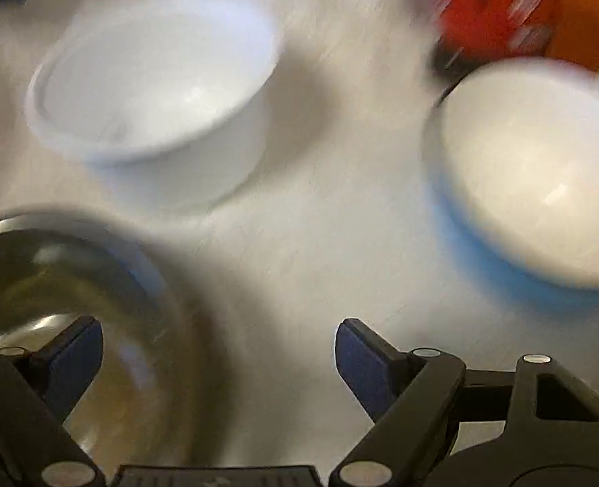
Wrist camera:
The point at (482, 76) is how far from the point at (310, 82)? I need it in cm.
13.6 centimeters
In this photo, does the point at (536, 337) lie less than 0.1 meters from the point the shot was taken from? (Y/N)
N
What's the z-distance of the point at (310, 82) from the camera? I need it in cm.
34.5 centimeters
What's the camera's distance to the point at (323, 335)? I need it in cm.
24.9 centimeters
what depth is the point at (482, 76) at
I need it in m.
0.248 meters
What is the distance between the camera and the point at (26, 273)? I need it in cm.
22.4 centimeters
